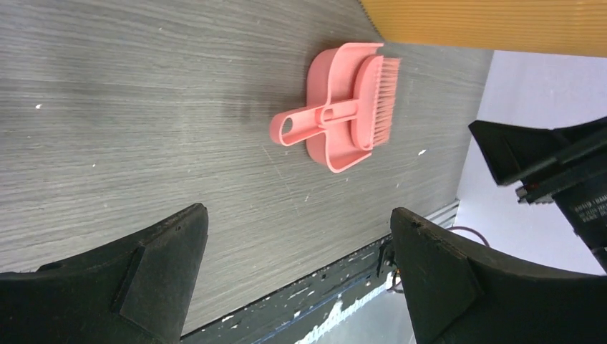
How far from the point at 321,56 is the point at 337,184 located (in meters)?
0.170

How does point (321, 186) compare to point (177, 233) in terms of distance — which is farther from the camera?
point (321, 186)

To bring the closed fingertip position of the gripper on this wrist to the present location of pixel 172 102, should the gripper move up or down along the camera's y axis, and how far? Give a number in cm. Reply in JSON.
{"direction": "up", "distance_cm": 7.1}

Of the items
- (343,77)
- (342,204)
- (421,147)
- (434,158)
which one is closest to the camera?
(343,77)

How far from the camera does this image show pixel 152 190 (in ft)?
0.780

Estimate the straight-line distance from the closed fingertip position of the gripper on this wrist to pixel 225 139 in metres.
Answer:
0.147

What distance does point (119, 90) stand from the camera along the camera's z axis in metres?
0.203

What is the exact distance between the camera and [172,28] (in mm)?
215

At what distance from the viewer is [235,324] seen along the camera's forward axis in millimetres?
346

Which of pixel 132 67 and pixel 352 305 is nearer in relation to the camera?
pixel 132 67

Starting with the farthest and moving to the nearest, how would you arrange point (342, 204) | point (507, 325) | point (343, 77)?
point (342, 204) → point (343, 77) → point (507, 325)

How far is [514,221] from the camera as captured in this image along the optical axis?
760 mm

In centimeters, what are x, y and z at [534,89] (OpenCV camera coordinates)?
(52.2, -19.0, 69.0)

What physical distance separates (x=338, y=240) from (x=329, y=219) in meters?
0.049

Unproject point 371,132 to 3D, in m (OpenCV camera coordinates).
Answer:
(0.088, -0.053, 0.400)

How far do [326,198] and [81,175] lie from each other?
268 mm

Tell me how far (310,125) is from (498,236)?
72.8 centimetres

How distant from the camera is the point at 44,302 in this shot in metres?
0.055

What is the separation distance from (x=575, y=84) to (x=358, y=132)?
0.586 meters

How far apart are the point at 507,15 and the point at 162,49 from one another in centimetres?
28.0

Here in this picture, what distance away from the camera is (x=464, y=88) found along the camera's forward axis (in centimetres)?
63.9

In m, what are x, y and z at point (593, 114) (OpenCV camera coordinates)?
(0.598, -0.123, 0.630)

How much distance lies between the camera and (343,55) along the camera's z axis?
337 mm

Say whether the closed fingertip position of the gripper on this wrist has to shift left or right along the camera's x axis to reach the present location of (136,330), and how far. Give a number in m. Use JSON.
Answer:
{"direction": "left", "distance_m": 0.044}

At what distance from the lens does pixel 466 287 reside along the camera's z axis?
0.258 ft

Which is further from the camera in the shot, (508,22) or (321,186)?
(321,186)

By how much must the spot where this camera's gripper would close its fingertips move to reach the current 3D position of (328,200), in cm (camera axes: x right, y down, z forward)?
(3.5, 1.7, 25.7)
